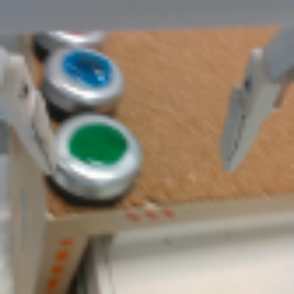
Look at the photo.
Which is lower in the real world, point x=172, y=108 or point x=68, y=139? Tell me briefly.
Of point x=172, y=108 and point x=68, y=139, point x=172, y=108 is lower.
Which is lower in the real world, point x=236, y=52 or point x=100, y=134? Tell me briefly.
Of point x=236, y=52 and point x=100, y=134, point x=236, y=52 is lower.
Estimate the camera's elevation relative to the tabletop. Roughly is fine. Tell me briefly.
The camera is 9 in above the tabletop.
